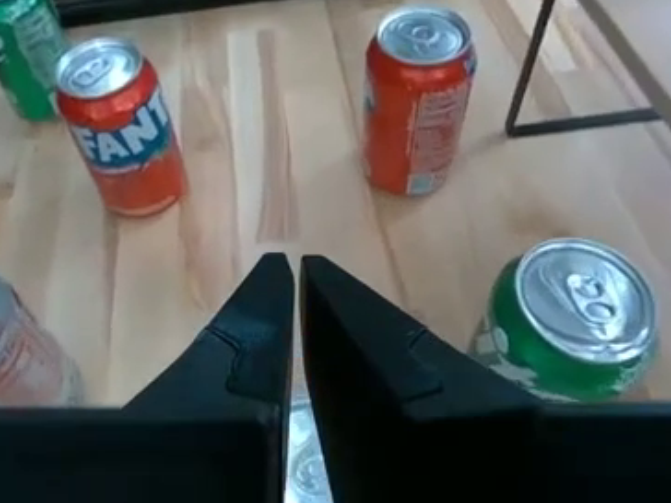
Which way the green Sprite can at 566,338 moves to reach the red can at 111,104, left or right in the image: left.
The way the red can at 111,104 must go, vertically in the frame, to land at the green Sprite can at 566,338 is down.
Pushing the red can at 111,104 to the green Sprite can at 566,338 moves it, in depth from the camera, closer
